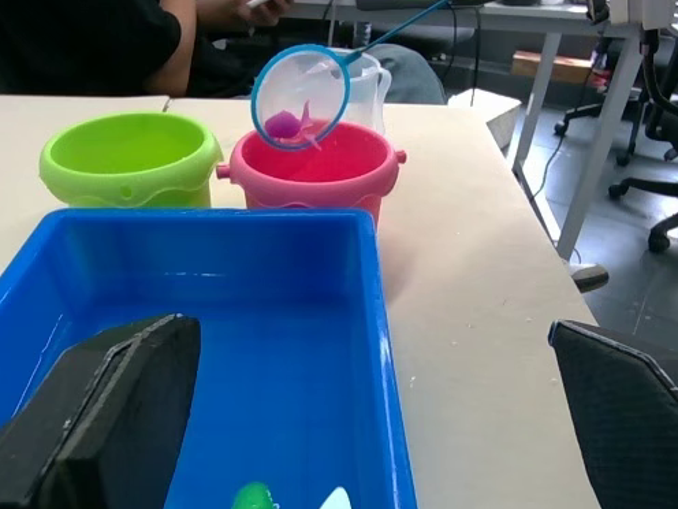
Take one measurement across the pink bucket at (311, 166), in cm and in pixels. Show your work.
Physical size ≈ 11.3 cm
Opposite edges: (230, 158), (397, 175)
Size in the image = √((397 − 230)² + (175 − 158)²) = 168 px
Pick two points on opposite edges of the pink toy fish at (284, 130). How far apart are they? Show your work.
Physical size ≈ 3.4 cm
Opposite edges: (267, 135), (311, 125)
Size in the image = √((311 − 267)² + (135 − 125)²) = 45 px
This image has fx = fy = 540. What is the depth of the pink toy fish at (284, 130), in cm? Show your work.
Distance = focal length × physical size ÷ size in the image = 540 × 3.4 ÷ 45 = 40.8 cm
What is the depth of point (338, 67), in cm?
37.7
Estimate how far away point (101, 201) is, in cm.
34.5
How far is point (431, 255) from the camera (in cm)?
44.2
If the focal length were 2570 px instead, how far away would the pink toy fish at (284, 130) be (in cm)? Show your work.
Distance = focal length × physical size ÷ size in the image = 2570 × 3.4 ÷ 45 = 194.2 cm
